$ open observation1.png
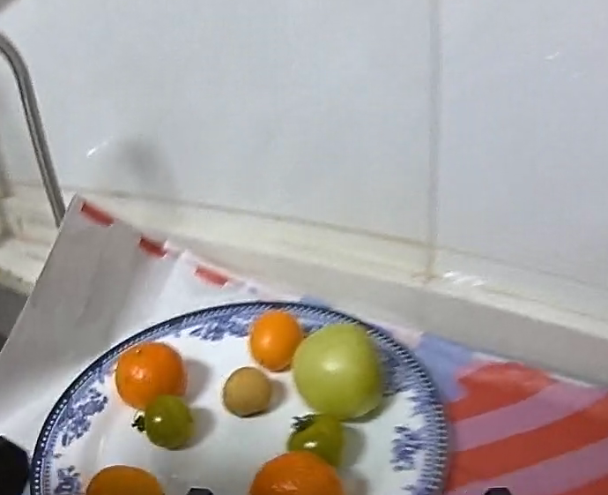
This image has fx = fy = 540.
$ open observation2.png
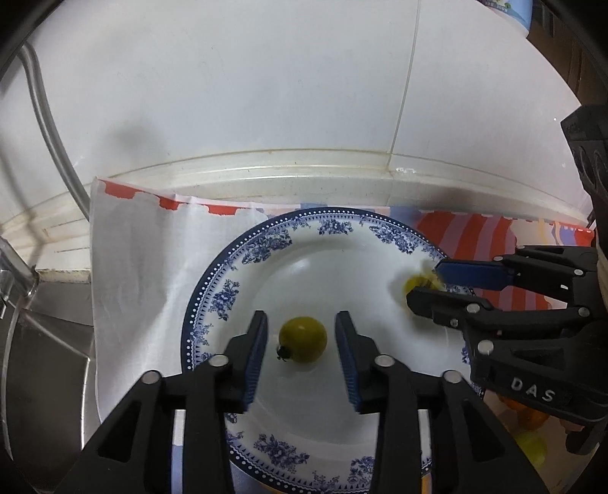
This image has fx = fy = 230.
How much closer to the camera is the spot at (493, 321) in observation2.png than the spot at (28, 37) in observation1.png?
36 cm.
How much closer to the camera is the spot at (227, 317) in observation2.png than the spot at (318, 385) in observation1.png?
11 cm.
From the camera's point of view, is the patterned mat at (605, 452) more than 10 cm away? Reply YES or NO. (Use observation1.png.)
YES.
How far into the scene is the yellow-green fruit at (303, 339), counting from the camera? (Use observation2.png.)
~12 cm.
